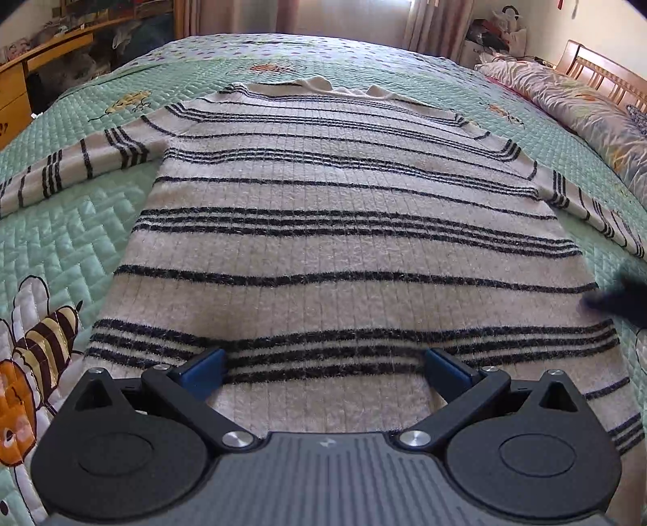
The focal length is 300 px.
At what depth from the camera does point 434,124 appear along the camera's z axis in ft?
1.185

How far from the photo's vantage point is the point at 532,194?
27.3cm

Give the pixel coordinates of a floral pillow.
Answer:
[586, 109]

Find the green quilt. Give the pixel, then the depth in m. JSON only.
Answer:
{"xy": [72, 238], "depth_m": 0.175}

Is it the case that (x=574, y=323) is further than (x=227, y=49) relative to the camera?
No

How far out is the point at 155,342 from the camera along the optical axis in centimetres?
12.7

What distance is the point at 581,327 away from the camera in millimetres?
168

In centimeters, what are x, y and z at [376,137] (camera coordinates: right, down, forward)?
(5.3, -15.4, 29.9)

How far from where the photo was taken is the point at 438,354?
127 millimetres

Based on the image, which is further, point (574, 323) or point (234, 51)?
point (234, 51)

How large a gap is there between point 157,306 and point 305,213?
111 mm

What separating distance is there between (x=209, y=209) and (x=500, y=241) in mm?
218

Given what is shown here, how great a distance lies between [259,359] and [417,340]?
7.9cm

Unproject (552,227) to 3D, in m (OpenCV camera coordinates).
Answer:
(0.224, -0.052, 0.237)

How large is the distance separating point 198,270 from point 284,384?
3.14 inches

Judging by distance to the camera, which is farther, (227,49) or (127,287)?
(227,49)

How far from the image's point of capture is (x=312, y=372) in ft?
0.431

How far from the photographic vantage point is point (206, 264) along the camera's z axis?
16.1cm

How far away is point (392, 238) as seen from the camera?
19.2cm
